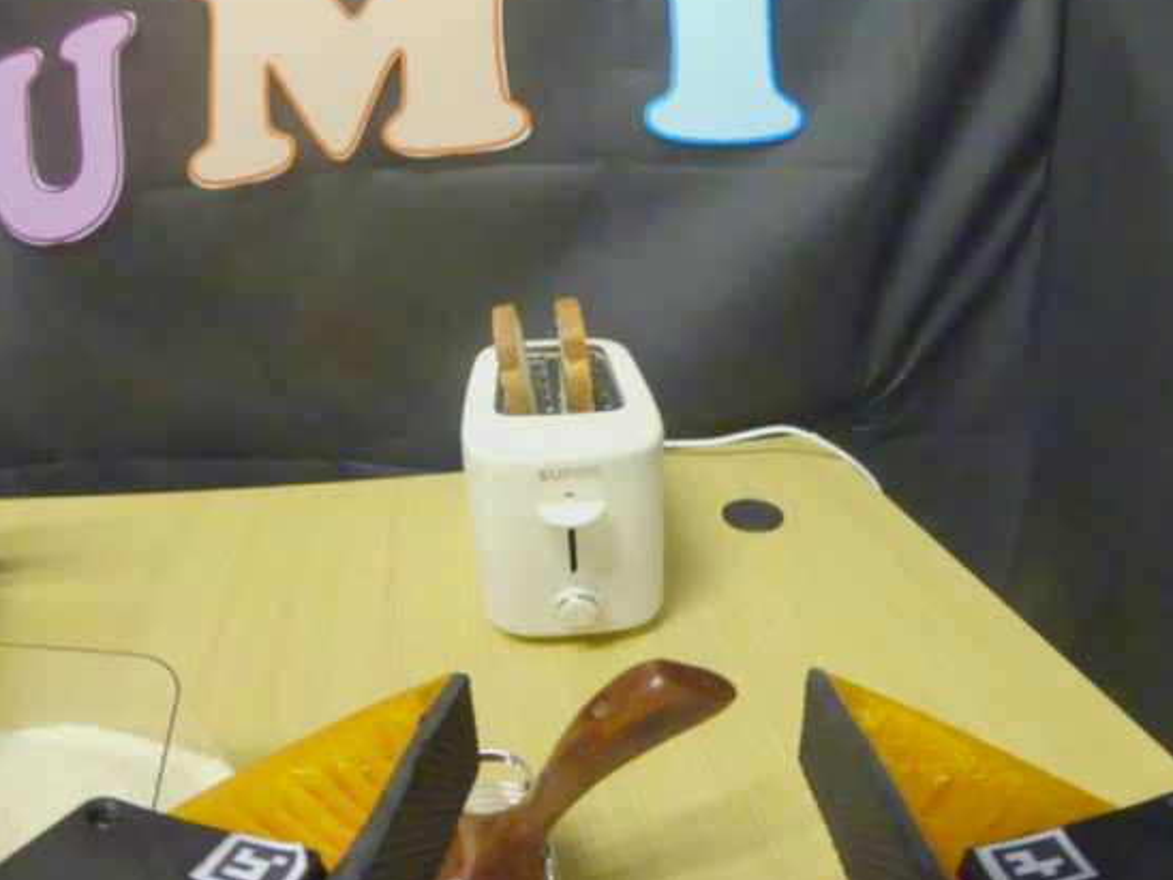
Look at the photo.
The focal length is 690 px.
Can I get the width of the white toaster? 0.116 meters.
